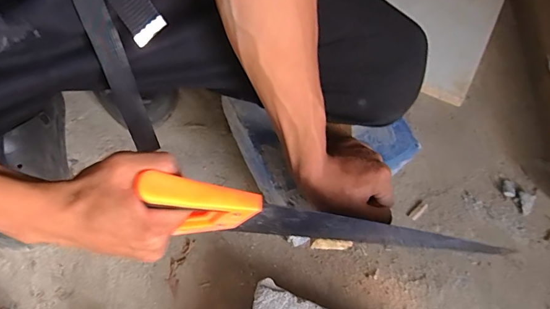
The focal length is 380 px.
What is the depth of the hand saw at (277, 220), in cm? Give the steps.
Edge pixels: (140, 172), (507, 254)
Physical size ~ 36.9 cm
Size in the image = sqrt((507 - 140)**2 + (254 - 172)**2) = 376 px
Depth = focal length * physical size / size in the image = 380 * 36.9 / 376 = 37.3 cm
